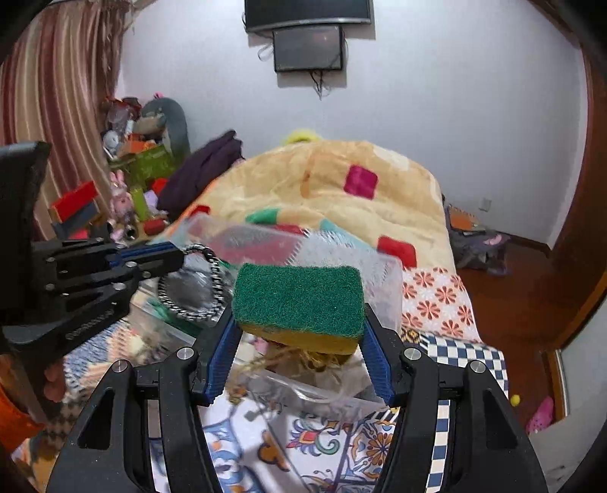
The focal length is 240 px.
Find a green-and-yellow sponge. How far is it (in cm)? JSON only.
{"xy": [310, 308], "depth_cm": 9.9}
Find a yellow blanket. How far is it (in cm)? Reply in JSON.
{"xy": [365, 189], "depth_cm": 59.2}
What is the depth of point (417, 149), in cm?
119.2
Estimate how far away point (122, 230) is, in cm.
82.3
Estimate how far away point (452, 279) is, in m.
0.369
